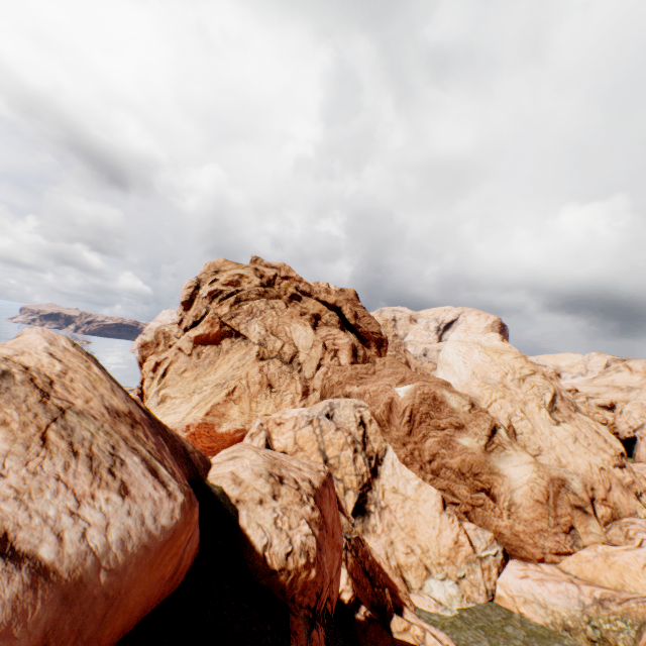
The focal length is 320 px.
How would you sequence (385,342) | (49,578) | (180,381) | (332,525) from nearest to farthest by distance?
(49,578)
(332,525)
(180,381)
(385,342)

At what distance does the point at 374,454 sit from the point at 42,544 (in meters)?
27.3

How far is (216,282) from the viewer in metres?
41.7

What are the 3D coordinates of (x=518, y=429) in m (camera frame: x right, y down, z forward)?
(18.74, 10.22, 30.98)

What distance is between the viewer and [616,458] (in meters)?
30.2

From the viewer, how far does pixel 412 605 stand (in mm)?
19141

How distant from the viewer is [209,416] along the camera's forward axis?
31859 mm

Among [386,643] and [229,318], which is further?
[229,318]

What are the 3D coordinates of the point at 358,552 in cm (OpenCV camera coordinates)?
(187, 1199, 1686)

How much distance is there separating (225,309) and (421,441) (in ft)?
86.8

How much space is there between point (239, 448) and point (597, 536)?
97.1 ft

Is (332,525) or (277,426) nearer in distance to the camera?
(332,525)

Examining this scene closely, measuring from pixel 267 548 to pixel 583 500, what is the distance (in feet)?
100

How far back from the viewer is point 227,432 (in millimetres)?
32125

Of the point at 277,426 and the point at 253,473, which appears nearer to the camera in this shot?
the point at 253,473

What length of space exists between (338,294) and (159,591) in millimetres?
53373

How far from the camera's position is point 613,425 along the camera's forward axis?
58969mm

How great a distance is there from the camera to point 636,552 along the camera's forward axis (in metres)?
21.0

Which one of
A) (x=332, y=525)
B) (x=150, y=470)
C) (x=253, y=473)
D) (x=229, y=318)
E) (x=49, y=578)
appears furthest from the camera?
(x=229, y=318)

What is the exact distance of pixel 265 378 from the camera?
3569 centimetres

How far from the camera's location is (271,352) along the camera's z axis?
37812 mm

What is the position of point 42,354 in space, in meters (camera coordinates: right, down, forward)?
(-4.56, 0.52, 5.26)

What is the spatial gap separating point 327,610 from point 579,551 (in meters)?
25.5
